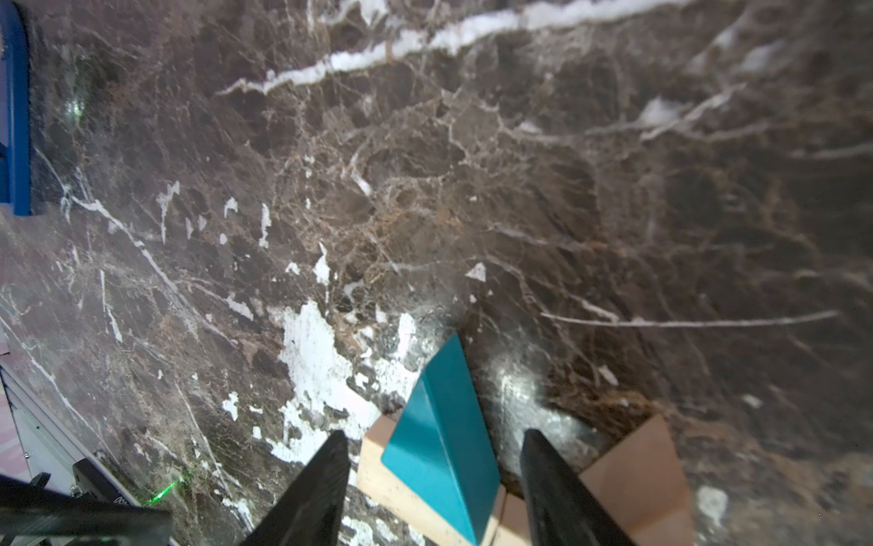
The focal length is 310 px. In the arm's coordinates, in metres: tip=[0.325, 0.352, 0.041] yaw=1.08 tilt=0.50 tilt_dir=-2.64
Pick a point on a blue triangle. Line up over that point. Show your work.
Blue triangle: pixel (444, 426)
Where the gripper would land: (435, 448)
Offset right in the picture ~ 0.002 m
Offset up in the picture ~ 0.008 m
Picture right, in the arm's axes = (cos(yaw), sin(yaw)) = (cos(1.08), sin(1.08)) = (0.471, 0.882)
Picture up, in the arm's axes = (-sin(yaw), cos(yaw)) = (-0.882, 0.471)
Move = offset right * picture right + offset up * picture up = 0.002 * (0.471, 0.882) + 0.008 * (-0.882, 0.471) = (-0.006, 0.006) m
Target = tip + move = (0.325, 0.352) + (-0.006, 0.006) = (0.319, 0.358) m
Length of the move = sqrt((-0.006)**2 + 0.006**2) = 0.008 m
Lined up before moving (within 0.02 m)? 0.008 < 0.02, so yes
